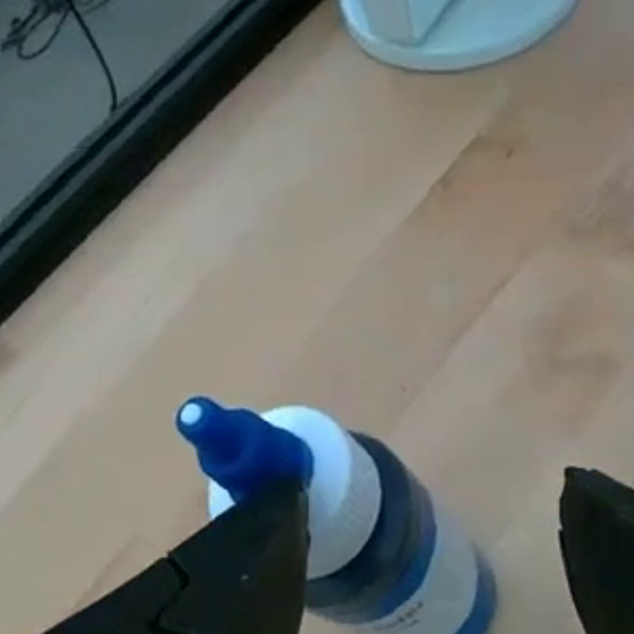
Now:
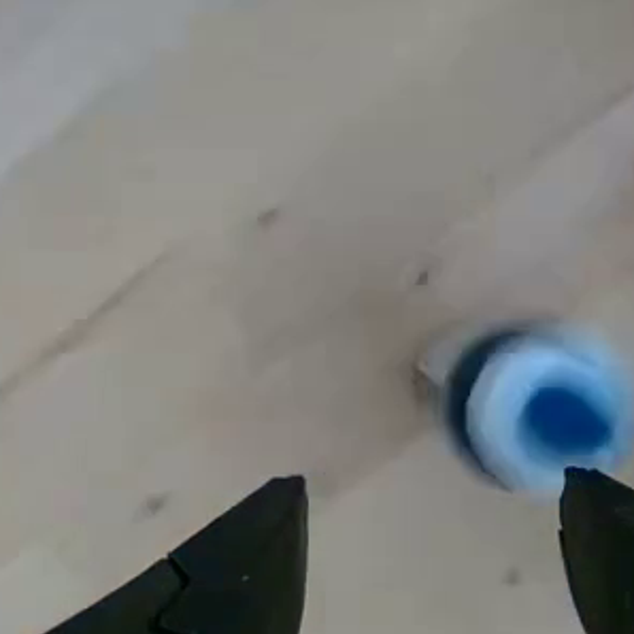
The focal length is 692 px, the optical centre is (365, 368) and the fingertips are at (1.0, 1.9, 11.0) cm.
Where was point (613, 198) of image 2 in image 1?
[525, 371]
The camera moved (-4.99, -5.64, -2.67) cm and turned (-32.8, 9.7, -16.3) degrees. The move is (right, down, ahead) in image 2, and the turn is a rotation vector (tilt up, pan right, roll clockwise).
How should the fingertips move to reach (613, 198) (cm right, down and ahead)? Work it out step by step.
In image 1: (525, 371)
Lens distortion: small
With the camera's turn undone = (525, 371) rotated by (32.8, -9.7, 16.3) degrees = (474, -24)
Parallax in y = -24 - 198 = -222 px
Pixels from centre = -24 - 368 = -392 px
Depth = (focal length * move down - pixels from centre * move ahead) / parallax = (692 * (-5.64) - (-392) * (-2.67)) / (-222) = (-3902.88 - 1046.64) / (-222) = -4949.52 / (-222) = 22.3 cm
Right of the camera = (x - centre x) * depth / focal length = (613 - 365) * 22.3 / 692 = 8.0 cm
Down from the camera = (y - centre y) * depth / focal length = (198 - 368) * 22.3 / 692 = -5.5 cm
Offset = (right, down, depth) - fingertips = (8.0, -5.5, 22.3) - (1.0, 1.9, 11.0) = (7.0, -7.4, 11.3) cm
Is that point where the fingertips would close? no
